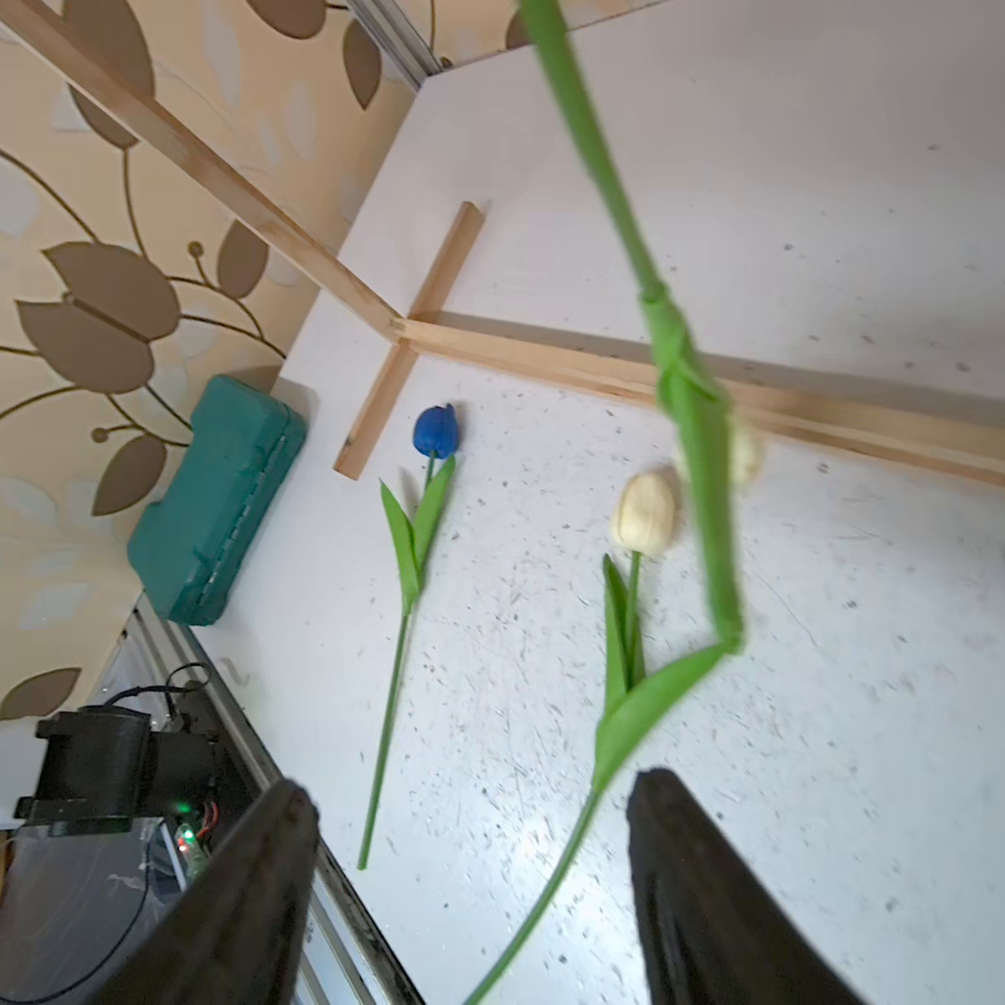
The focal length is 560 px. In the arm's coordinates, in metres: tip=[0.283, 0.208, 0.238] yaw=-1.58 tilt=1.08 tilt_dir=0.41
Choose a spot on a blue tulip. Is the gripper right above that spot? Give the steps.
Blue tulip: pixel (434, 427)
Going straight down, the gripper lands at: (771, 810)
Error right in the picture ≈ -0.188 m
Error up in the picture ≈ 0.253 m
Picture right, in the arm's axes = (cos(yaw), sin(yaw)) = (cos(-1.58), sin(-1.58)) = (-0.009, -1.000)
Picture up, in the arm's axes = (-sin(yaw), cos(yaw)) = (1.000, -0.009)
Move = error right · picture right + error up · picture up = -0.188 · (-0.009, -1.000) + 0.253 · (1.000, -0.009) = (0.255, 0.186) m
New position = tip + move = (0.283, 0.208) + (0.255, 0.186) = (0.538, 0.394) m
Length of the move = √(0.255² + 0.186²) = 0.316 m
Lined up (within 0.02 m)? 0.316 ≥ 0.02, so no
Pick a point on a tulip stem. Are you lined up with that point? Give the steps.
Tulip stem: pixel (394, 688)
Going straight down, the gripper lands at: (771, 810)
Error right in the picture ≈ -0.244 m
Error up in the picture ≈ 0.071 m
Picture right, in the arm's axes = (cos(yaw), sin(yaw)) = (cos(-1.58), sin(-1.58)) = (-0.009, -1.000)
Picture up, in the arm's axes = (-sin(yaw), cos(yaw)) = (1.000, -0.009)
Move = error right · picture right + error up · picture up = -0.244 · (-0.009, -1.000) + 0.071 · (1.000, -0.009) = (0.073, 0.243) m
New position = tip + move = (0.283, 0.208) + (0.073, 0.243) = (0.356, 0.451) m
Length of the move = √(0.073² + 0.243²) = 0.254 m
Lined up (within 0.02 m)? 0.254 ≥ 0.02, so no
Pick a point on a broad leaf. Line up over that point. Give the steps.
Broad leaf: pixel (400, 528)
Going straight down, the gripper lands at: (771, 810)
Error right in the picture ≈ -0.230 m
Error up in the picture ≈ 0.184 m
Picture right, in the arm's axes = (cos(yaw), sin(yaw)) = (cos(-1.58), sin(-1.58)) = (-0.009, -1.000)
Picture up, in the arm's axes = (-sin(yaw), cos(yaw)) = (1.000, -0.009)
Move = error right · picture right + error up · picture up = -0.230 · (-0.009, -1.000) + 0.184 · (1.000, -0.009) = (0.186, 0.228) m
New position = tip + move = (0.283, 0.208) + (0.186, 0.228) = (0.469, 0.436) m
Length of the move = √(0.186² + 0.228²) = 0.294 m
Lined up already (within 0.02 m)? 0.294 ≥ 0.02, so no
